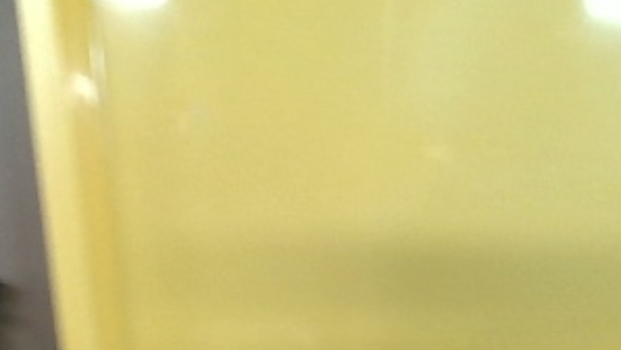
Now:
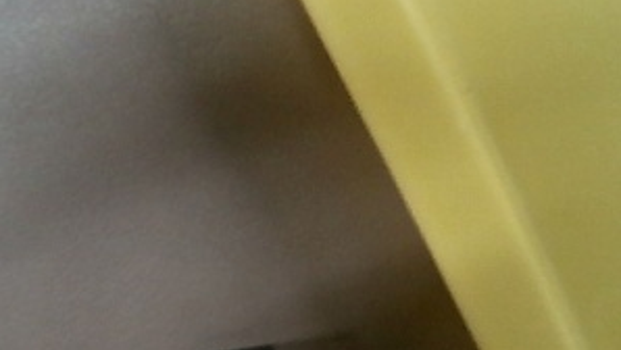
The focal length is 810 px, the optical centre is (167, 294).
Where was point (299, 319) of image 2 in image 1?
[13, 274]
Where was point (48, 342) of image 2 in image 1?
out of view
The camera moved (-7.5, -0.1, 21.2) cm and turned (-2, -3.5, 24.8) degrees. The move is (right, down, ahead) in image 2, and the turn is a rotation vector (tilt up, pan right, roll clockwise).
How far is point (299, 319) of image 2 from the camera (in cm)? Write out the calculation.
Match in image 1: (13, 274)
Lens distortion: small
Without the rotation = (13, 274) rotated by (2, 3.5, -24.8) degrees = (62, 302)
Shift in x = 62 - 299 = -237 px
Pixels from centre = 62 - 167 = -105 px
Depth = (focal length × move right - pixels from centre × move ahead) / shift = (810 × (-7.5) - (-105) × 21.2) / (-237) = (-6075 - (-2226)) / (-237) = -3849 / (-237) = 16.2 cm
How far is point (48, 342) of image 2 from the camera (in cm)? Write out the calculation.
Match in image 1: out of view, so can't triangulate
Depth ≈ 16.4 cm
